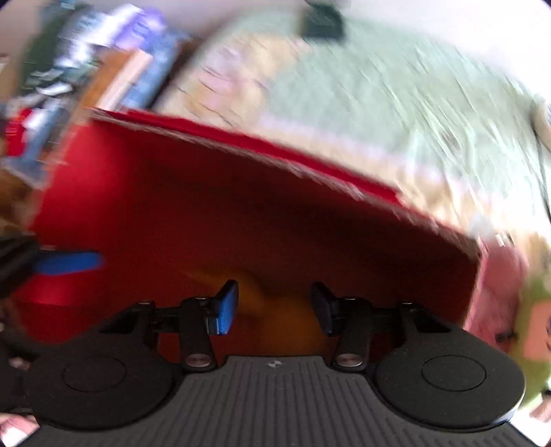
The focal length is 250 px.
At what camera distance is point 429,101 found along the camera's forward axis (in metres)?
0.269

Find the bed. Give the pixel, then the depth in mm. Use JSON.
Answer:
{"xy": [362, 89], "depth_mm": 284}

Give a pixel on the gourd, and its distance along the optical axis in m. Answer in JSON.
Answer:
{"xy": [282, 323], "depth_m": 0.208}

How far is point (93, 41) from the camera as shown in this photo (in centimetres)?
32.2

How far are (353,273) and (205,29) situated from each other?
0.597m

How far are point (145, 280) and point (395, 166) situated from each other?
0.293 metres

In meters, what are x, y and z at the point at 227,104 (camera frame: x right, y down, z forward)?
(-0.062, -0.152, 0.298)

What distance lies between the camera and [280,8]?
14.10 inches

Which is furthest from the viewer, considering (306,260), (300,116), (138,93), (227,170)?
(138,93)

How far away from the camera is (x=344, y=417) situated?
37 mm

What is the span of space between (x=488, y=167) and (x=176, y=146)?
0.341 metres

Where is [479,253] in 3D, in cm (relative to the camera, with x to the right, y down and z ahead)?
(9.3, 1.4, 8.9)

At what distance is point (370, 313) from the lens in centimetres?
8.1

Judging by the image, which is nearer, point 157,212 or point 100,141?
point 100,141

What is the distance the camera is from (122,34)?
1.119 ft

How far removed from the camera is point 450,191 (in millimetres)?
233

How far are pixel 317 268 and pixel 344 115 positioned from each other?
7.10 inches

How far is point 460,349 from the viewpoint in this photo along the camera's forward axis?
5.2cm

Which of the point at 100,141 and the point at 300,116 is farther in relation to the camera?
the point at 300,116
